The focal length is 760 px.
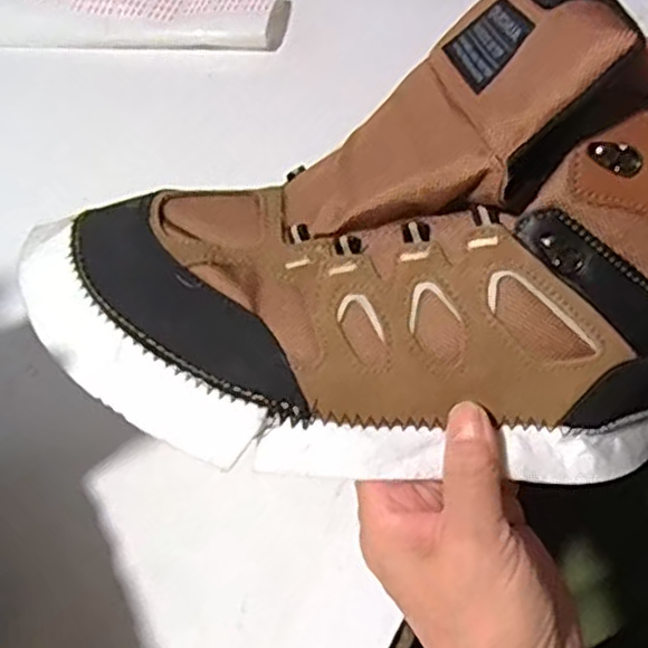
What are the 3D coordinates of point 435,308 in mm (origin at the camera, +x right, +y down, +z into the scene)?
(41, -6, 279)

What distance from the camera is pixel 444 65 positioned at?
0.935 feet

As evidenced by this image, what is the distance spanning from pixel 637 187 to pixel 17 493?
326 millimetres

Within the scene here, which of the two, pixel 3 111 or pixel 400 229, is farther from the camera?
pixel 3 111

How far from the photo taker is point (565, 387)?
277 mm

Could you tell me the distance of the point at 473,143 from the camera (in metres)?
0.257

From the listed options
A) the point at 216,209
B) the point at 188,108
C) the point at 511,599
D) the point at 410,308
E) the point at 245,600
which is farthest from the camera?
the point at 188,108

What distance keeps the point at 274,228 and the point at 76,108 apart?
0.265m

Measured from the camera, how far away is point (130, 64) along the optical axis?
1.692ft

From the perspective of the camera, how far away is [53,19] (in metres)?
0.527

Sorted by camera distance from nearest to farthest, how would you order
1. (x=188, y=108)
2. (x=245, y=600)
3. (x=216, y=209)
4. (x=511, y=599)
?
1. (x=511, y=599)
2. (x=216, y=209)
3. (x=245, y=600)
4. (x=188, y=108)

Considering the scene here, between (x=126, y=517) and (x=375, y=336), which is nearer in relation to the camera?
(x=375, y=336)

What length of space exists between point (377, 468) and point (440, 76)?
0.149 metres

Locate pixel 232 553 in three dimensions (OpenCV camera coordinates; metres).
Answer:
(-0.043, 0.108, 0.359)

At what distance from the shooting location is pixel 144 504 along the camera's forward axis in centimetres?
37.4

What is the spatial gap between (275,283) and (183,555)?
14.8 cm

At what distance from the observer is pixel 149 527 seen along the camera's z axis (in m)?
0.370

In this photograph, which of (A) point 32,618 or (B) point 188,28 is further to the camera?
(B) point 188,28

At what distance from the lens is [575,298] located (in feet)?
0.893

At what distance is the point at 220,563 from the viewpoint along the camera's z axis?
0.359 m

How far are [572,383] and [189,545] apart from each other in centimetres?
19.6

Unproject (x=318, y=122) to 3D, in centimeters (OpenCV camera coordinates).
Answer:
(-0.3, -14.0, 52.8)

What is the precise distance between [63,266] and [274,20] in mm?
278
